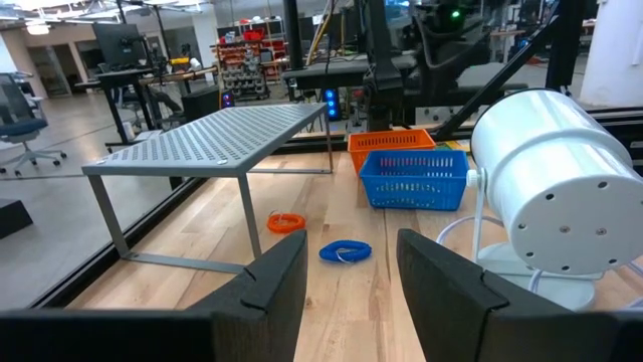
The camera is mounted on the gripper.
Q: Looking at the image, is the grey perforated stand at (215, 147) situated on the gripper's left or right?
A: left
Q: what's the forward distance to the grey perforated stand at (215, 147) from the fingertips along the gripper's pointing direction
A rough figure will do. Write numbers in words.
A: twenty-nine centimetres
